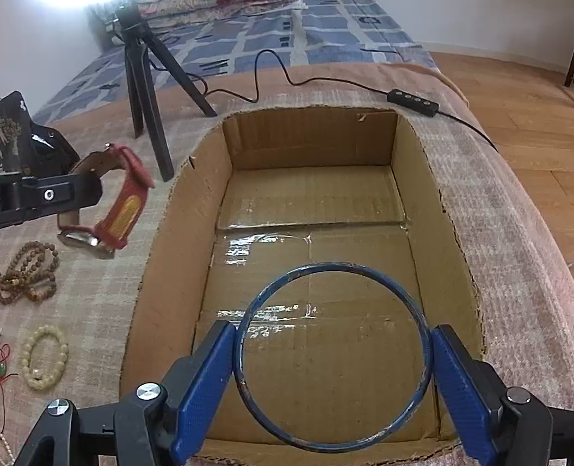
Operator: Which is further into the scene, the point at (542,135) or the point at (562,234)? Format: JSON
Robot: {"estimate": "point at (542,135)"}
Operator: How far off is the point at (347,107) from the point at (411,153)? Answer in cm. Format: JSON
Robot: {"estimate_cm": 7.0}
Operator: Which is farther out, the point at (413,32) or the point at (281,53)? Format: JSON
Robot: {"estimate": "point at (413,32)"}
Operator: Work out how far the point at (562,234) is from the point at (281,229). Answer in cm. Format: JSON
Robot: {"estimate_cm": 74.0}
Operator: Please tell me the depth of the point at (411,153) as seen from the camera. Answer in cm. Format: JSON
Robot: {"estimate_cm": 24.3}
